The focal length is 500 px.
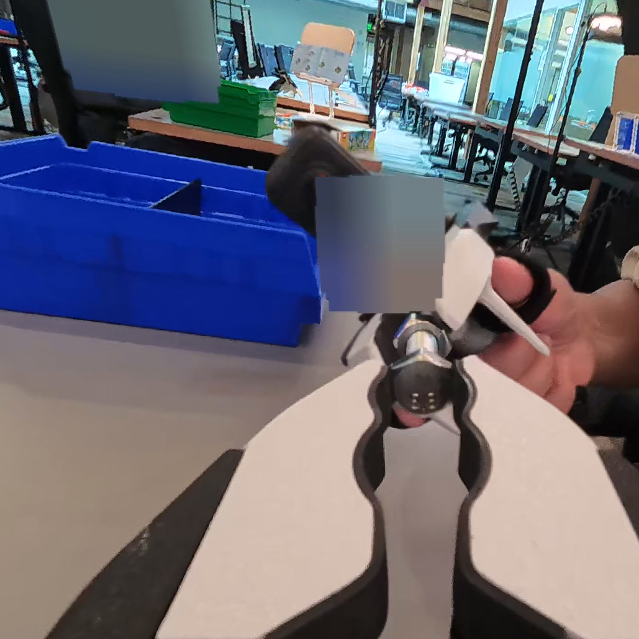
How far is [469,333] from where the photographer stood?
23.4cm

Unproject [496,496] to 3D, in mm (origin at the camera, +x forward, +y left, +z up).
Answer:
(75, -29, -30)

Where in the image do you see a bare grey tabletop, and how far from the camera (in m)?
(23, 482), 0.289 m

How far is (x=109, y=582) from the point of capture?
0.236ft

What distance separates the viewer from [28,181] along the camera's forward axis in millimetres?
562

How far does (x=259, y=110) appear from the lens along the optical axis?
173.8cm

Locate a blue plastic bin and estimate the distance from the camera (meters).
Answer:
[122, 249], 0.424 meters

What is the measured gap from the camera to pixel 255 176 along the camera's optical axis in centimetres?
59.7

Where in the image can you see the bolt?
[418, 389]

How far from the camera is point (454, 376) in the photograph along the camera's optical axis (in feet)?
0.409

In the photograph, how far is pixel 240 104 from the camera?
172.6 cm

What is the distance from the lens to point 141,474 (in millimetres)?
296
